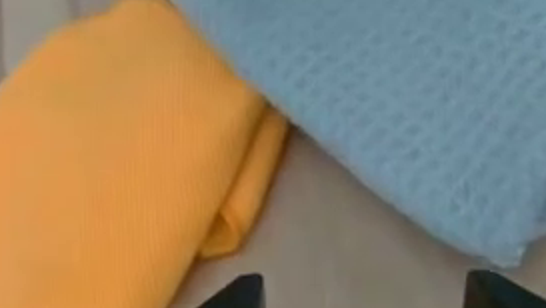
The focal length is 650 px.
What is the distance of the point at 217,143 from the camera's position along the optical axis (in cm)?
24.1

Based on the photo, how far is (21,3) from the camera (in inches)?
13.68

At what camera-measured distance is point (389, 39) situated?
0.224 meters

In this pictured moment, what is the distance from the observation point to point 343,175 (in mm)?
240

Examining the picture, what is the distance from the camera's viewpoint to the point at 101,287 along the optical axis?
24.5 cm

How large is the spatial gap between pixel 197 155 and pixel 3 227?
97 millimetres

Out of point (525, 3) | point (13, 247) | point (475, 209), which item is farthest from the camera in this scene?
point (13, 247)

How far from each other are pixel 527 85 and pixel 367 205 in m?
0.069

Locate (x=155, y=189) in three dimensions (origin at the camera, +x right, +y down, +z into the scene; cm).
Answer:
(-4.4, 1.4, 24.6)

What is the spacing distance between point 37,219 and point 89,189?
2.8 cm

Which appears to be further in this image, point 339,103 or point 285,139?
point 285,139

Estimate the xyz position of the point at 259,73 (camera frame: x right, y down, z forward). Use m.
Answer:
(-0.005, -0.029, 0.237)

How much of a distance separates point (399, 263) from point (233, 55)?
0.321 feet

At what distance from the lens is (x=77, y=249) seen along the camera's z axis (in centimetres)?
25.6

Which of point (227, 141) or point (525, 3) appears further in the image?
point (227, 141)

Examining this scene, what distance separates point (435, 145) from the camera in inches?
7.97

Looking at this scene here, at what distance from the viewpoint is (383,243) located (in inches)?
8.84

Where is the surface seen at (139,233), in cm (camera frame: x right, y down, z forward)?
(-5.0, 3.0, 24.5)

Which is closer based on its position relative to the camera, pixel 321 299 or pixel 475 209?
pixel 475 209

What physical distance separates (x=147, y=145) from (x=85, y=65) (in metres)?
0.060

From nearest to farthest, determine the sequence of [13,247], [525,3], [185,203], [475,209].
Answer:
[475,209]
[525,3]
[185,203]
[13,247]

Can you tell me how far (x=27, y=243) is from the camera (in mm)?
268

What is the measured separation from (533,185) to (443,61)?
0.053 metres
